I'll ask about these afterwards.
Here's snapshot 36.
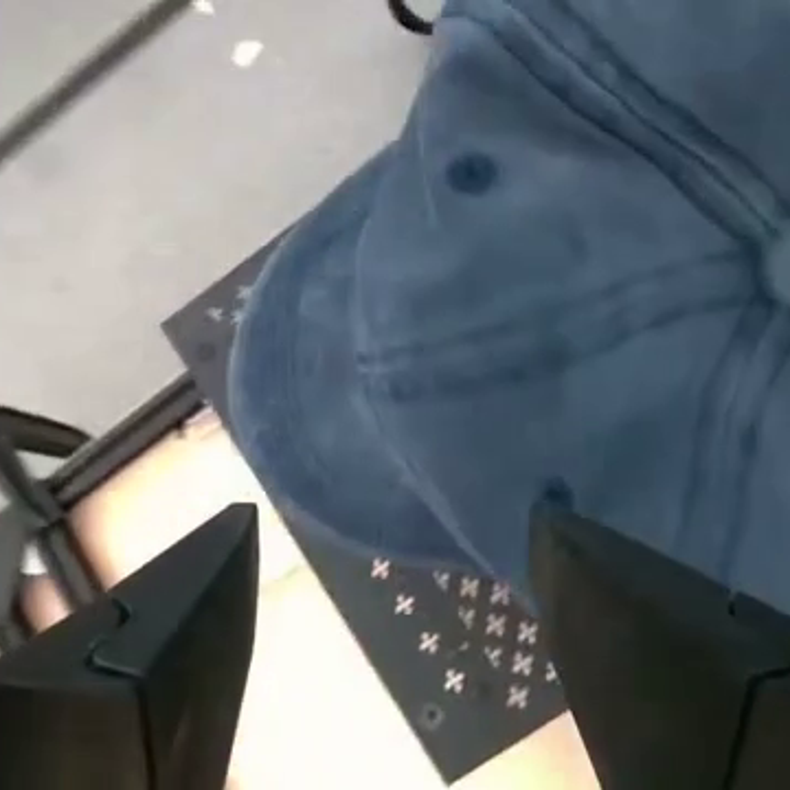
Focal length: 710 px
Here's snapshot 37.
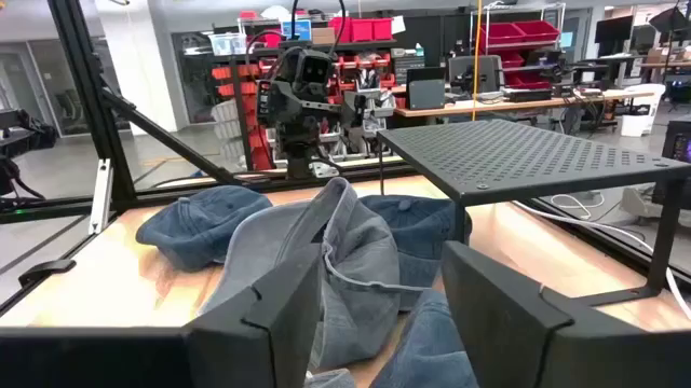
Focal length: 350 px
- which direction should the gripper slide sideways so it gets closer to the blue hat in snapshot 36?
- right
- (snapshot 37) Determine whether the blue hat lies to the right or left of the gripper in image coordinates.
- left
